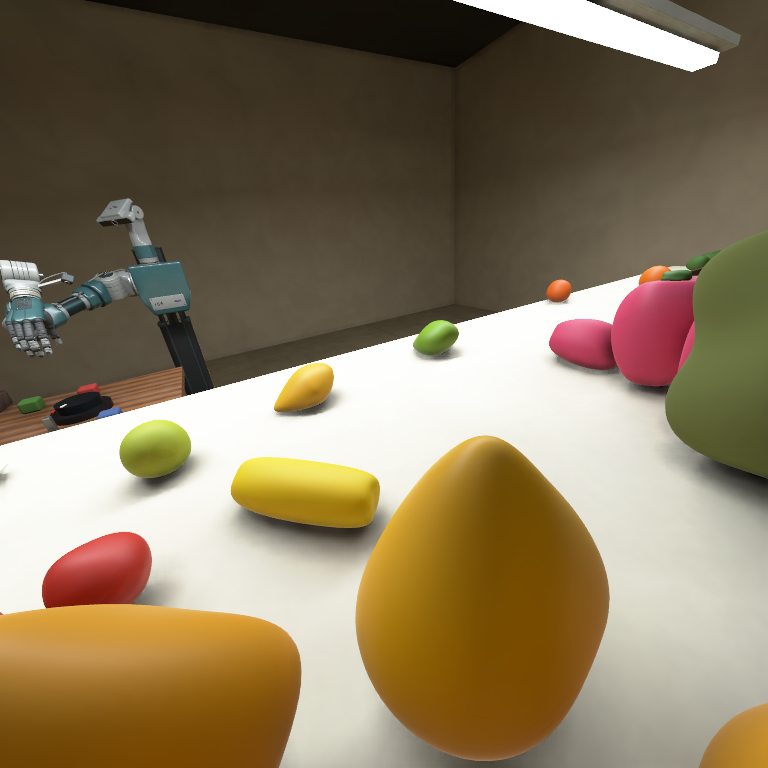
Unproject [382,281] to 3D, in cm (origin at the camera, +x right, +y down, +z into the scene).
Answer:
(-2.3, -156.4, 483.6)

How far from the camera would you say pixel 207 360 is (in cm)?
397.5

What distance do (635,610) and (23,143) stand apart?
4705 mm

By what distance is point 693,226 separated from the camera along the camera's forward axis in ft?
9.124

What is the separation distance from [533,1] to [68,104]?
3.864 metres

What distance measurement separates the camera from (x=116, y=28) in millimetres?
2762

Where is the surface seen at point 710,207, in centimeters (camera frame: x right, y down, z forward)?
(274.2, -148.2, 266.1)

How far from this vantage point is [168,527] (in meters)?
0.492

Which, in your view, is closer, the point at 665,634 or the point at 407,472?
the point at 665,634

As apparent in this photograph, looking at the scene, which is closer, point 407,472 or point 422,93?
point 407,472

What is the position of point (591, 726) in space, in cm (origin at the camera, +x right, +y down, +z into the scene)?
(17.0, 28.1, 26.0)

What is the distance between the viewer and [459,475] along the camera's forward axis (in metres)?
0.189

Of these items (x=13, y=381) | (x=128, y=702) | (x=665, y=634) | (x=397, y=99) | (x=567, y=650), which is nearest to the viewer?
(x=128, y=702)

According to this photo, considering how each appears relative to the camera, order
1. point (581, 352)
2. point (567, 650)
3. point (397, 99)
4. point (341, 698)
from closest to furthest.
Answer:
point (567, 650) < point (341, 698) < point (581, 352) < point (397, 99)

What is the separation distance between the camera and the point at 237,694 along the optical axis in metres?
0.164

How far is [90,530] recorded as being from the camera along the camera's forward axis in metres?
0.501

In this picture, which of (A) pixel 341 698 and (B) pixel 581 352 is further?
(B) pixel 581 352

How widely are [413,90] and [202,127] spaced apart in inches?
107.02

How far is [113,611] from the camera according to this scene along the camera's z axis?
0.556ft

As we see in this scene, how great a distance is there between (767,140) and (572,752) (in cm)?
396.0

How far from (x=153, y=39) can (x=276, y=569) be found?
182.20 inches

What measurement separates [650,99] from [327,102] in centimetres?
325.1

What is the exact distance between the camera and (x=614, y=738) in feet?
0.831
